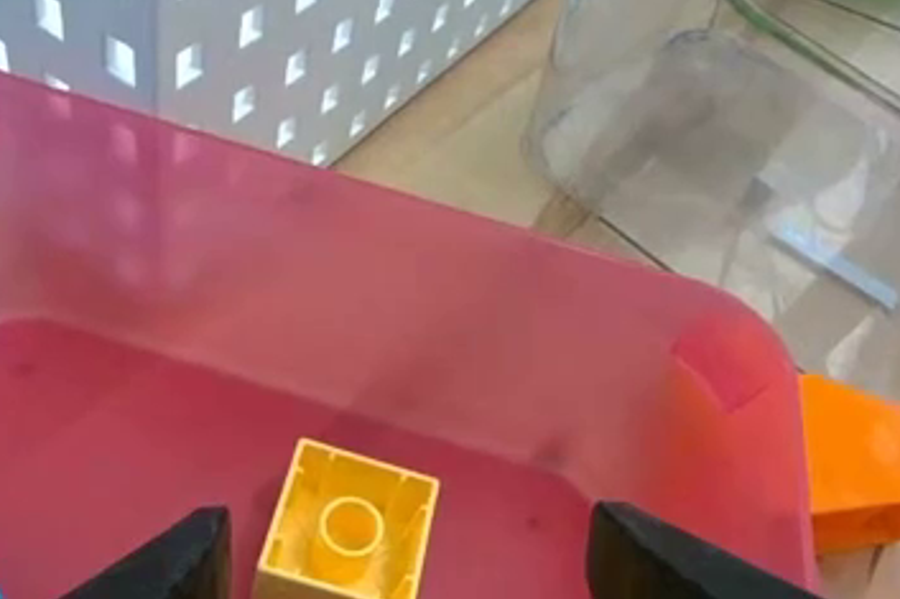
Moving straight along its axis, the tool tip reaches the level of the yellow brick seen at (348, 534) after 2 in.
